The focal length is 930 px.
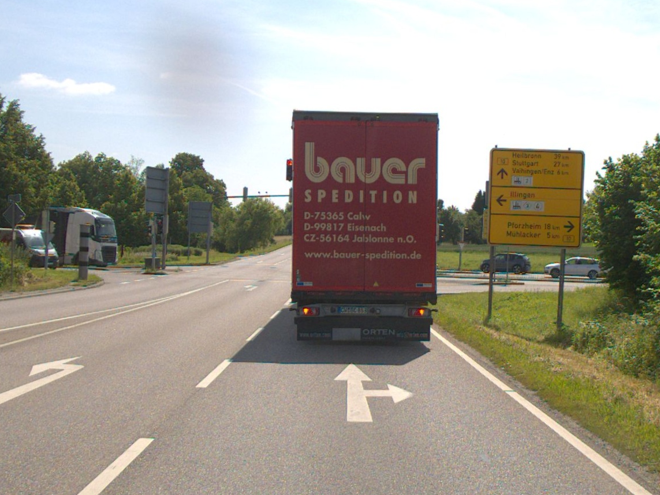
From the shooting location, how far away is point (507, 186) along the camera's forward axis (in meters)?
25.1

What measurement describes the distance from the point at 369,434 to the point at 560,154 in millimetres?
18162

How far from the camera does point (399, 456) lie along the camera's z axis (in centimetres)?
715

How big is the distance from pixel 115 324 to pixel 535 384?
11081 mm

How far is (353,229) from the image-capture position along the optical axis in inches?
639

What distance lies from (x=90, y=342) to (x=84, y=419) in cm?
756

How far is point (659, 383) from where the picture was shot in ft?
45.7

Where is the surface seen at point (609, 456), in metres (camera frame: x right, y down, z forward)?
(2.22, 1.58, 7.30)

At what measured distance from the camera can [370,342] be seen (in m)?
16.8

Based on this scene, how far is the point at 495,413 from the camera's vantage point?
924cm

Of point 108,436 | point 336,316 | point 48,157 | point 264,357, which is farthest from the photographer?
point 48,157

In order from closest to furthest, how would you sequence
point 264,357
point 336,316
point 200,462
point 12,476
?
point 12,476 < point 200,462 < point 264,357 < point 336,316

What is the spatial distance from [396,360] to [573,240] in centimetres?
1225

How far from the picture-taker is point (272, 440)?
782 centimetres

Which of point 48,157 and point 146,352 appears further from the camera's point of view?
point 48,157

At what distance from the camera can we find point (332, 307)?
1618 cm

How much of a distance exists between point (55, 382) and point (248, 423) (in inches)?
133

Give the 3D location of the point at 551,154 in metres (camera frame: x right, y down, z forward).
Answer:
(5.96, -2.39, 24.92)

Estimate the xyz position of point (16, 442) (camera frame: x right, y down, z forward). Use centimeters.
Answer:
(-248, 147, 747)

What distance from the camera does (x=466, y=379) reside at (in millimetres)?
11989

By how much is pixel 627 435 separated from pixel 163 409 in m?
4.44

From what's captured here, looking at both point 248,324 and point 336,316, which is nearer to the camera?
point 336,316

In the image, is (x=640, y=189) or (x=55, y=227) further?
(x=55, y=227)
